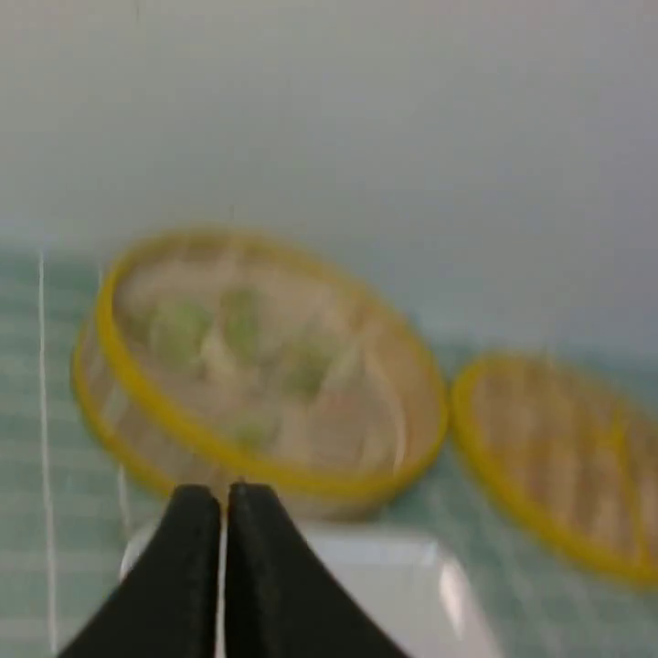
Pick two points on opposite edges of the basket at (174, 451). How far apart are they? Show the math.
Physical size ~ 26.5 cm
Edges: (77, 343), (446, 403)
Apparent size = sqrt((446 - 77)**2 + (403 - 343)**2) = 374 px
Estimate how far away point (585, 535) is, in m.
0.61
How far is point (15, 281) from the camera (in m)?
0.60
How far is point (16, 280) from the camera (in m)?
0.60
